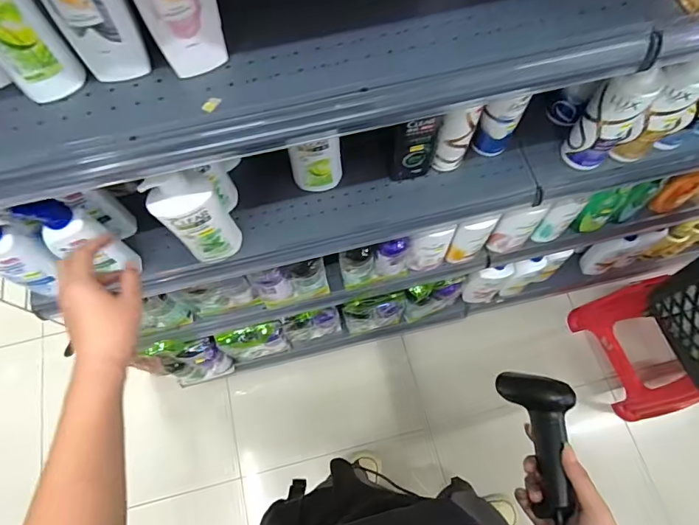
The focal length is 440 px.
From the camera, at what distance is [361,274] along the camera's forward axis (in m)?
1.025

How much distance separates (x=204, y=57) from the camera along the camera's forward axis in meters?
0.456

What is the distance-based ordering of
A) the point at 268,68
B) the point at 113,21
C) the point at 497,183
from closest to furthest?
the point at 113,21, the point at 268,68, the point at 497,183

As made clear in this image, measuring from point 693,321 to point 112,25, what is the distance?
1104mm

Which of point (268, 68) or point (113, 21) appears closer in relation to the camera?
point (113, 21)

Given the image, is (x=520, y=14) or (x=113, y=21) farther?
(x=520, y=14)

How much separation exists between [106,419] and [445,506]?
13.10 inches

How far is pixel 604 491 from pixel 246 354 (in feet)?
4.013

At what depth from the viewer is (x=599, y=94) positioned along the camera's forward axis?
67.3 centimetres

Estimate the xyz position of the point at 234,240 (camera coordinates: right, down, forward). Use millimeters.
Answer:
(-190, -37, 731)

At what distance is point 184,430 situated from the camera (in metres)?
1.394

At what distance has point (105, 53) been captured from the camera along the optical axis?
435mm

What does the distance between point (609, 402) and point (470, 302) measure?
551 mm

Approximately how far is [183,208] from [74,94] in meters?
0.175

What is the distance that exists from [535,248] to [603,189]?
0.799ft

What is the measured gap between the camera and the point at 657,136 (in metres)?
0.742

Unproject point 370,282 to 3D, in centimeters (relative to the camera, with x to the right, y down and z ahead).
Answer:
(5.1, 4.9, 107.3)

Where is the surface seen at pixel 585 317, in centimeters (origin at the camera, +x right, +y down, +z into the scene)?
(74.9, 17.4, 140.1)

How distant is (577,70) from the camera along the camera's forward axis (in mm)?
513

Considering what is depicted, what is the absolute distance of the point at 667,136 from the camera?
0.763m

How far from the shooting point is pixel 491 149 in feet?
2.572

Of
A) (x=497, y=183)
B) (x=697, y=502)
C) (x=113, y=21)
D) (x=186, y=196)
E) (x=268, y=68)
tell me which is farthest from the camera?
(x=697, y=502)
